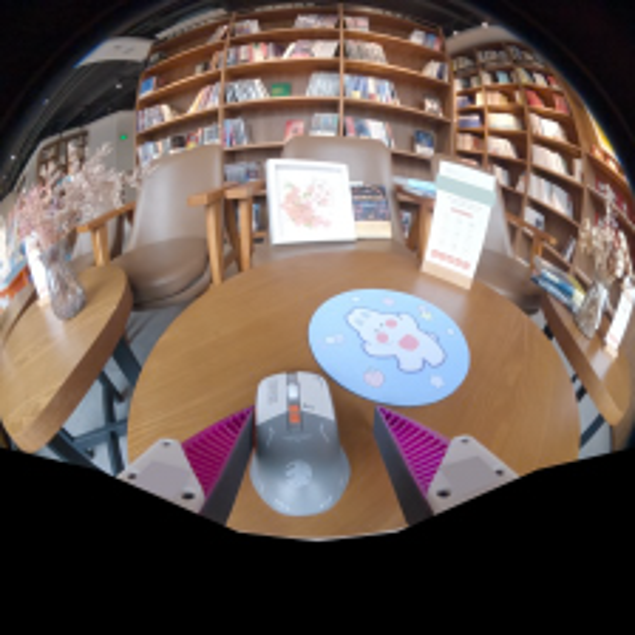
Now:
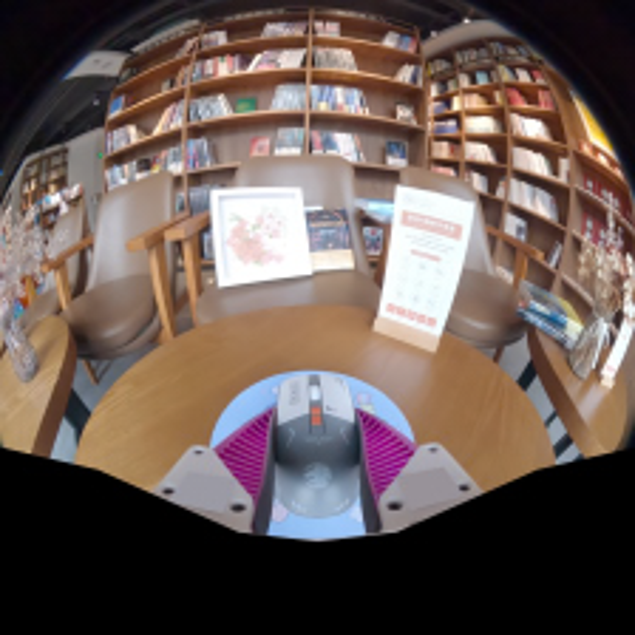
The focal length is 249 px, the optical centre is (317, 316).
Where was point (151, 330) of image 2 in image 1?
[202, 282]
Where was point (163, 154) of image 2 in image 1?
[198, 132]
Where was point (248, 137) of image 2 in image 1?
[283, 120]
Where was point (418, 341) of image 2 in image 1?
[455, 280]
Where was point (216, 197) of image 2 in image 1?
[273, 165]
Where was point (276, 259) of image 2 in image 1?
[324, 224]
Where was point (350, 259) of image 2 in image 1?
[388, 230]
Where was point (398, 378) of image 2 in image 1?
[444, 301]
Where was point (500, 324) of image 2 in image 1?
[518, 294]
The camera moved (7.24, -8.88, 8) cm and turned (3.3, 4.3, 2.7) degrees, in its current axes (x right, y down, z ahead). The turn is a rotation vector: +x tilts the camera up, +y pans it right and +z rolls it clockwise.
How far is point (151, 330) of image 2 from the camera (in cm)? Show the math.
Match in image 1: (202, 282)
Lens distortion: too large to triangulate
Estimated depth ≈ 62.5 cm
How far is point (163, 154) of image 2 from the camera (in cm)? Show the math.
Match in image 1: (198, 132)
Lens distortion: too large to triangulate
Estimated depth ≈ 128.4 cm
